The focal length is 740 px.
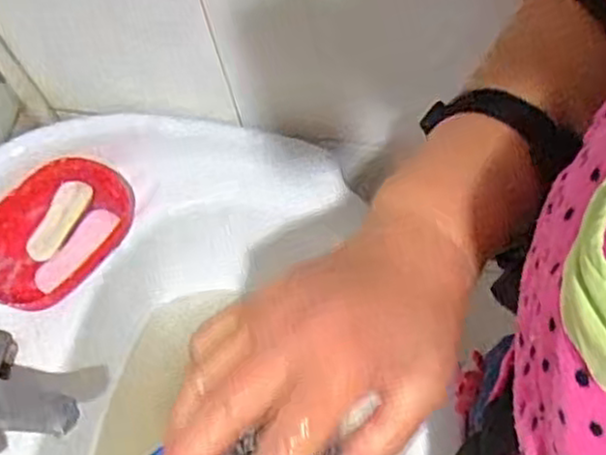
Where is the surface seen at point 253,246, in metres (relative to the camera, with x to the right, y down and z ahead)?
(-0.045, 0.020, 0.708)

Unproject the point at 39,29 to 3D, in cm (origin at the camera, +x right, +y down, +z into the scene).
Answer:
(-22.2, -16.6, 66.8)

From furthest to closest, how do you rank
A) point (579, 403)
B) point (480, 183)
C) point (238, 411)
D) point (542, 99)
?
point (542, 99) → point (480, 183) → point (238, 411) → point (579, 403)

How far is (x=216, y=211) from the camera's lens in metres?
0.698

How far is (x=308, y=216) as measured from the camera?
0.703 metres

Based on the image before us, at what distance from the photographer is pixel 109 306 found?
674mm

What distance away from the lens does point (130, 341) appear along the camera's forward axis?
2.277 ft

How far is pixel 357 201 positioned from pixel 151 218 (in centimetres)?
18.9

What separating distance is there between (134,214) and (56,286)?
9.3 cm

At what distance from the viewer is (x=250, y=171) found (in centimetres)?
70.5

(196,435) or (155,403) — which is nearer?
(196,435)

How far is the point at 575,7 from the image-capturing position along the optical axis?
1.204ft

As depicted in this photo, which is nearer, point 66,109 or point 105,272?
point 105,272

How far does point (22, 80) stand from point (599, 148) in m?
0.603

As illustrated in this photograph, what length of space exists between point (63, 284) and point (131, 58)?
212 mm

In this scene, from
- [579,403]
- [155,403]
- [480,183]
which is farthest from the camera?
[155,403]

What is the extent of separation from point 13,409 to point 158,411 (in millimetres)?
192

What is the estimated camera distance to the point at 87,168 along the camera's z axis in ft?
2.306

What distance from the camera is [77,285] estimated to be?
0.658m

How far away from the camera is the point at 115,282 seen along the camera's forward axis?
0.671 meters

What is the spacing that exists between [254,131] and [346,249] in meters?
0.411

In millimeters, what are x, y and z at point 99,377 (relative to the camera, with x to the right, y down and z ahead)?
(-182, 136, 679)

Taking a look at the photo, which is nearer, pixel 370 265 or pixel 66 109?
pixel 370 265
